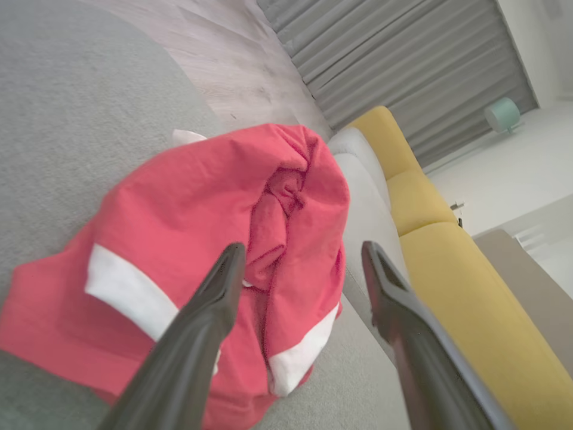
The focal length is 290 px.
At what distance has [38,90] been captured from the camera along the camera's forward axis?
19.1cm

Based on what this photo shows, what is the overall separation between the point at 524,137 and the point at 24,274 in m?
3.414

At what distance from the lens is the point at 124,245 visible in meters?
0.139

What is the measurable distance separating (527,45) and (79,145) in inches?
156.85

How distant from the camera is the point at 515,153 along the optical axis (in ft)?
7.871

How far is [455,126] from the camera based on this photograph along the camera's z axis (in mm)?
3242

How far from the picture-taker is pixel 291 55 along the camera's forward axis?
131.60 inches

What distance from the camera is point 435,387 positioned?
0.058 m

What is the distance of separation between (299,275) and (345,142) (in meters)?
1.774

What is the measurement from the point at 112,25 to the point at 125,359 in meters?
0.317

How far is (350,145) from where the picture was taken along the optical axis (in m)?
1.820

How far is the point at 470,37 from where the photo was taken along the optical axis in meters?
2.918

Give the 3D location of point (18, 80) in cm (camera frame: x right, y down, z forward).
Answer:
(-16.4, -8.3, 18.2)

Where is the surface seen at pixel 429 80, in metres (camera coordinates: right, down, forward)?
(1.554, -1.467, 3.133)

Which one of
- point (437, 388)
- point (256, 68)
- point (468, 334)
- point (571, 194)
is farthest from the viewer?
point (256, 68)

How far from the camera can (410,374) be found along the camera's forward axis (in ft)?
0.217

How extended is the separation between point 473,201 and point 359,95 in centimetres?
185.0

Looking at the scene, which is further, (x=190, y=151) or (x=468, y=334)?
(x=468, y=334)

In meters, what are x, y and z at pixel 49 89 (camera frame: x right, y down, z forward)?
(-0.156, -0.083, 0.197)

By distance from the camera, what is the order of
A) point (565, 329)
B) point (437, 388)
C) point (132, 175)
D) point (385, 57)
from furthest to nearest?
point (385, 57) > point (565, 329) > point (132, 175) > point (437, 388)

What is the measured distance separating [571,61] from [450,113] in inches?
43.73

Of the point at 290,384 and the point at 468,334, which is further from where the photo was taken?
the point at 468,334

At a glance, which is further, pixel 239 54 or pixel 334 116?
pixel 334 116
